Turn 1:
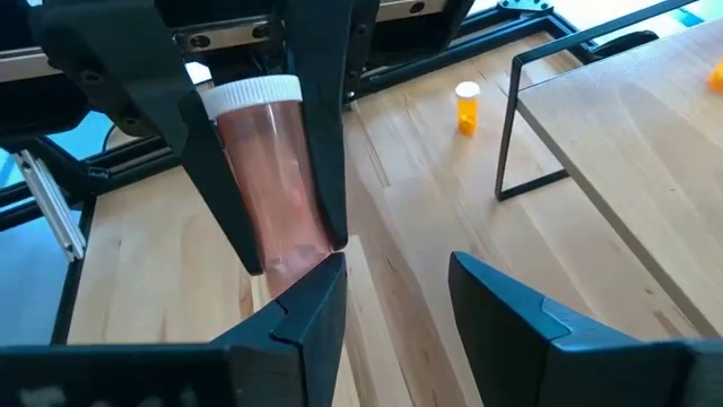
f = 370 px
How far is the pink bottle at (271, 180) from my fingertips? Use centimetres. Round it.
5
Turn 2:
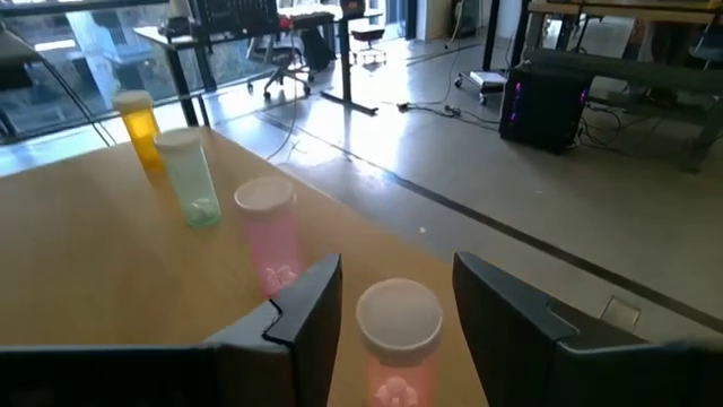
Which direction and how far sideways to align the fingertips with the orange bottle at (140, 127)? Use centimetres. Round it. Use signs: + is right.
-20
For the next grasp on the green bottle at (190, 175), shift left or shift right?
left
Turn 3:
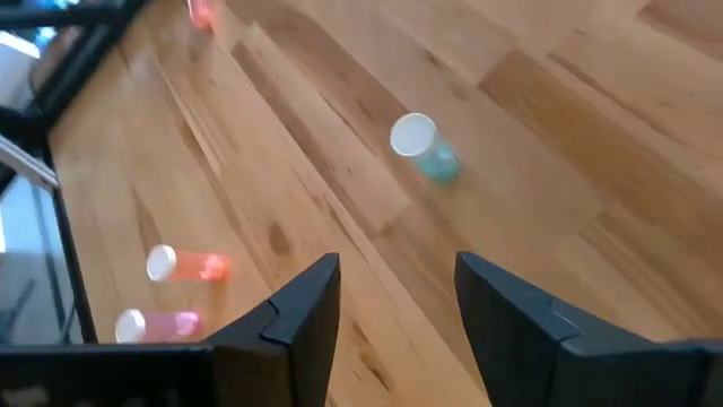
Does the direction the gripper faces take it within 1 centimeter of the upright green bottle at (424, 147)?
No
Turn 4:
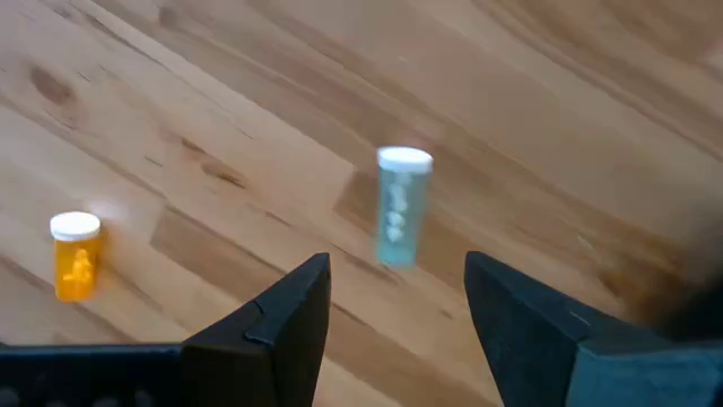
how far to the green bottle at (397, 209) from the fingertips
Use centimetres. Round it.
11
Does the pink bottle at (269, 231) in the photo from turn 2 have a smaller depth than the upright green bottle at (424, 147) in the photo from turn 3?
Yes
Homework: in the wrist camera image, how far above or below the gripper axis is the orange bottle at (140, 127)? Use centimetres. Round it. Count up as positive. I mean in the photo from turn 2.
1
